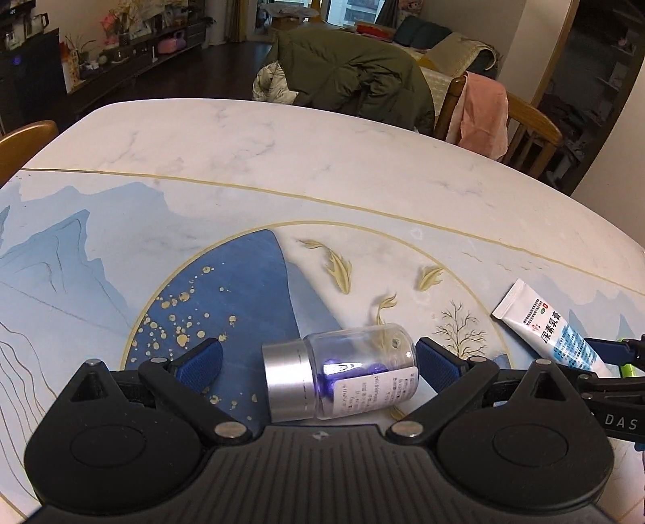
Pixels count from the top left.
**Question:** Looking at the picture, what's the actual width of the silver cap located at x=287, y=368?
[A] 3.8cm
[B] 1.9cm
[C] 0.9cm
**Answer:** B

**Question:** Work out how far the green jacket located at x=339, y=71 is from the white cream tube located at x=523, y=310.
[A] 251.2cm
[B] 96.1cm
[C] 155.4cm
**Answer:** B

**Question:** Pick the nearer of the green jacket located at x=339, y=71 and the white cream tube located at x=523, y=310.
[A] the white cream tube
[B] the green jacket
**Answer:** A

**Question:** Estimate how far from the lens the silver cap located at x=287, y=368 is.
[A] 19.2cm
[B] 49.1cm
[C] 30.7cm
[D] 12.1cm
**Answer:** D

